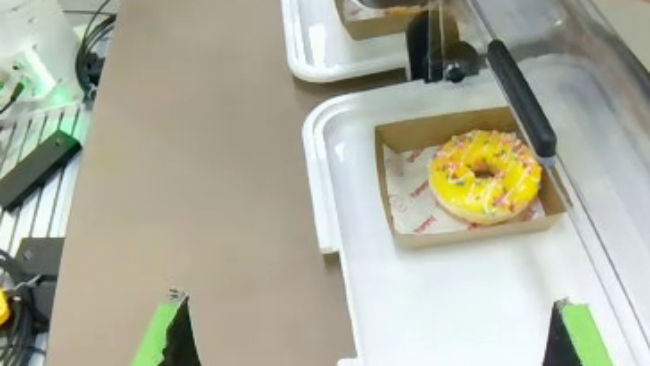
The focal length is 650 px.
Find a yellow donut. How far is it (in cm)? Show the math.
Location: (486, 174)
Edges: (429, 177), (541, 177)
Apparent size = 541 − 429 = 112 px
True size ≈ 9.4 cm
Depth = focal length × true size ÷ apparent size = 650 × 9.4 ÷ 112 = 54.6 cm
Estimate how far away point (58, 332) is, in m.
0.516
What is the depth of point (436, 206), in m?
0.543
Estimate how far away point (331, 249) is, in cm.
51.3
